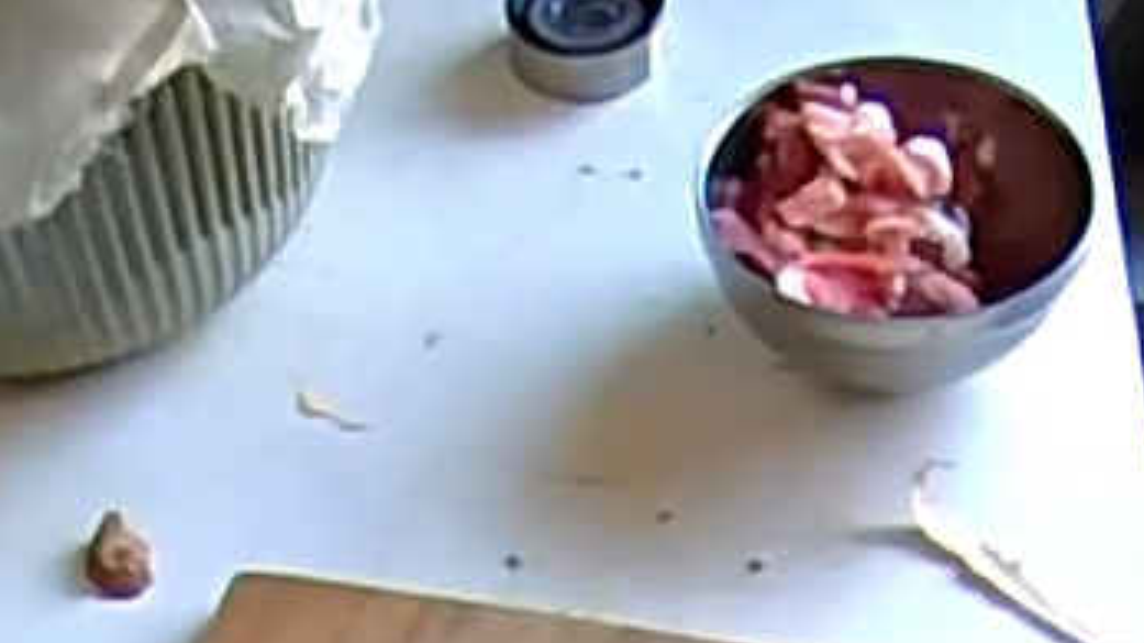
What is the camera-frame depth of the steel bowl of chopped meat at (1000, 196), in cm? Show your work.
Edge pixels: (697, 211), (1095, 211)
Actual span across the view ≈ 14.5 cm
Apparent span = 1095 − 697 = 398 px
Focal length ≈ 1990 px
Distance = focal length × actual span ÷ apparent span = 1990 × 14.5 ÷ 398 = 72.5 cm
